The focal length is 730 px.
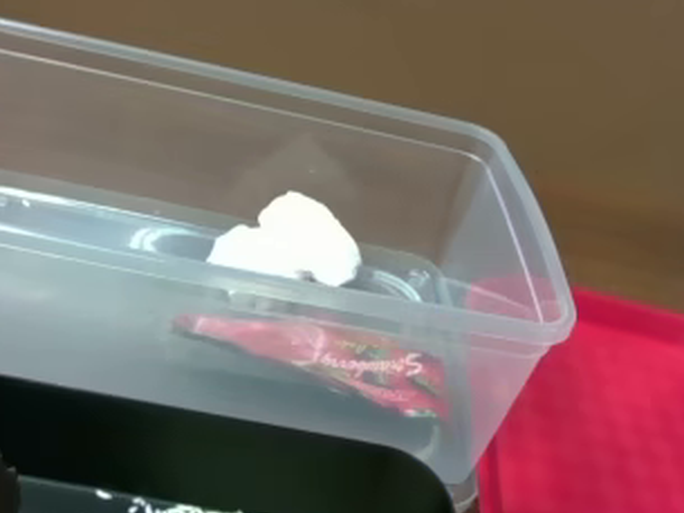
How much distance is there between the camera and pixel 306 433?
27.2 cm

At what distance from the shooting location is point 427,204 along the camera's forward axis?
0.425 meters

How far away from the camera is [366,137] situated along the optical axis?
0.404 metres

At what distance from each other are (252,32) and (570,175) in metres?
0.301

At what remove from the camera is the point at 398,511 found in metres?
0.278

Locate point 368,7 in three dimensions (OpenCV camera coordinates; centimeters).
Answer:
(2.1, -19.4, 55.8)

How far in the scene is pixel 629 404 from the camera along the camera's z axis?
0.396 meters

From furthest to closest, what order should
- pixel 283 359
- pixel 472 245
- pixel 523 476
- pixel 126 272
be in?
pixel 472 245
pixel 523 476
pixel 283 359
pixel 126 272

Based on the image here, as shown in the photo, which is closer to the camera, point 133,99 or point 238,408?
point 238,408

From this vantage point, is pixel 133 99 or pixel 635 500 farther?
pixel 133 99

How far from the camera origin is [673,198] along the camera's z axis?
0.647m

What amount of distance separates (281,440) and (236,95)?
20.1cm

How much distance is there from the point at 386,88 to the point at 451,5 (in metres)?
0.084

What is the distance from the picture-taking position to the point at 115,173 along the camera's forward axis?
0.422 m

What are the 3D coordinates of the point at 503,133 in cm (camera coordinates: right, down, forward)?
(13.8, -10.6, 61.5)

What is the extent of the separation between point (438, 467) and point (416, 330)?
0.255ft

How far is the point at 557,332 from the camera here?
0.849ft

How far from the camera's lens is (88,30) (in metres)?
0.571

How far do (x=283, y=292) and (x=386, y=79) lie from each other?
0.380 m

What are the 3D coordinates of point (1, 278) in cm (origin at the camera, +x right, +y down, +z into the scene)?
(-11.6, 0.7, 25.2)

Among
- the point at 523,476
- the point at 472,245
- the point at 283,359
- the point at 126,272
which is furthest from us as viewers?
the point at 472,245

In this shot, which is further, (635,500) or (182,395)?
(635,500)

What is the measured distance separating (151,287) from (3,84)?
0.209 meters
